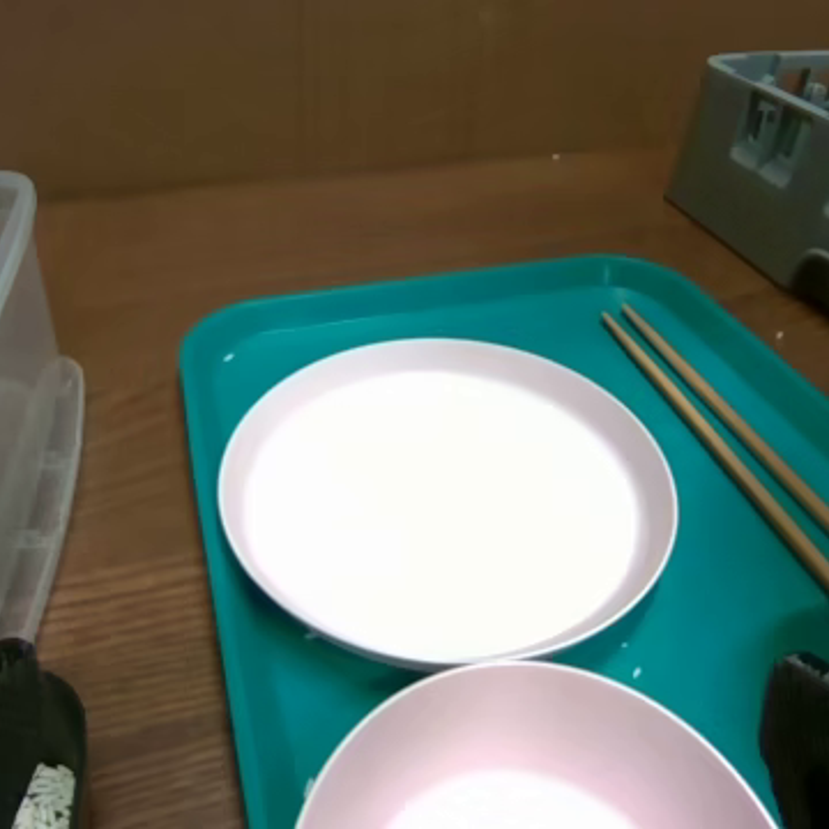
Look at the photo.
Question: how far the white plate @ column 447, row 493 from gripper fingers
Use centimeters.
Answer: 22.8 centimeters

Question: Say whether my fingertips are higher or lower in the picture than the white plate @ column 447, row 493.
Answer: lower

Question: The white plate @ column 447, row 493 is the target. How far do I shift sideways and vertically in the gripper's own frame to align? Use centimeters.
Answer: right: 1.8 centimeters and down: 9.9 centimeters

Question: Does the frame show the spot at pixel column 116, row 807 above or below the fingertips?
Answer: below

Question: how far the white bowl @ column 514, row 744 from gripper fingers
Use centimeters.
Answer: 13.7 centimeters

